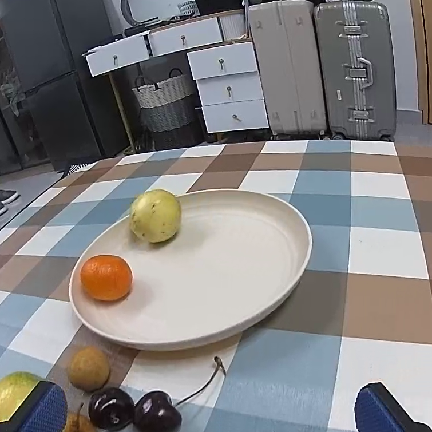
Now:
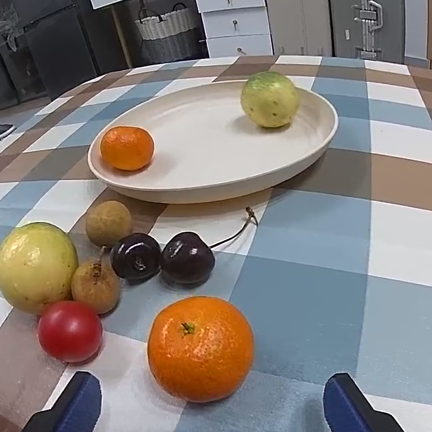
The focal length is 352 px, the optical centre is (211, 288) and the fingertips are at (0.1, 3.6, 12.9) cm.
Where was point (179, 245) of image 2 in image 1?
[149, 405]
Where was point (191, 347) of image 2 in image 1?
out of view
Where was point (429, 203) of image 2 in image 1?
[402, 332]
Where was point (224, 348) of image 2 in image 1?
out of view
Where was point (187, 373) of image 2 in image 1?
out of view
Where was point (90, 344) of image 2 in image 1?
out of view
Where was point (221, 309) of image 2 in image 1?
out of view
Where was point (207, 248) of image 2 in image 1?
[173, 408]
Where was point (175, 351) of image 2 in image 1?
out of view
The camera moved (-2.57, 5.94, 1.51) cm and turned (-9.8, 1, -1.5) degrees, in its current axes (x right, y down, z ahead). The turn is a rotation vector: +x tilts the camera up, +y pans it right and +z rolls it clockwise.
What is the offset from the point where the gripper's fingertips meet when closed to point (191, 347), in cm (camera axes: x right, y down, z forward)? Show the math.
Same point in image 1: out of view, so can't triangulate
Estimated depth ≈ 13.8 cm
Right of the camera = (x - centre x) × depth / focal length = (191 - 211) × 13.8 / 352 = -0.8 cm
Down from the camera = (y - centre y) × depth / focal length = (347 - 288) × 13.8 / 352 = 2.3 cm
Offset = (right, down, depth) - fingertips = (-0.8, 2.3, 13.8) - (0.1, 3.6, 12.9) = (-0.9, -1.3, 0.9) cm
Between the fingers? maybe
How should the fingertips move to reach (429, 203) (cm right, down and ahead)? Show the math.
Same point in image 1: (402, 332)
Lens distortion: too large to triangulate
Estimated depth ≈ 21.8 cm
Right of the camera ≈ 16.1 cm
Down from the camera ≈ -6.3 cm
Offset = (right, down, depth) - fingertips = (16.1, -6.3, 21.8) - (0.1, 3.6, 12.9) = (16.0, -9.9, 8.9) cm
Between the fingers? no
